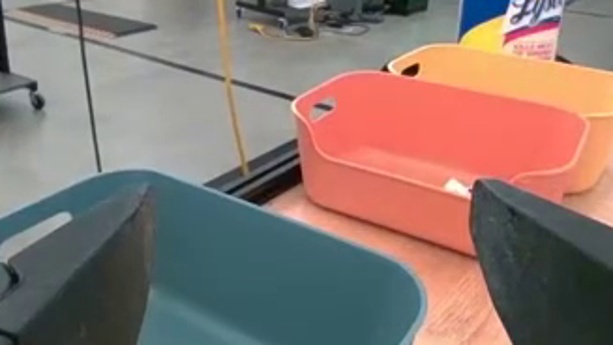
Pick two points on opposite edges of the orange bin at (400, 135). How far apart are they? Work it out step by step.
Actual span ≈ 18.8 cm
Edges: (298, 137), (564, 190)
Span in pixels = √((564 - 298)² + (190 - 137)²) = 271 px
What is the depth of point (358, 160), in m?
0.562
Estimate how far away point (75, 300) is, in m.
0.072
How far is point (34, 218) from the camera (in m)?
0.320
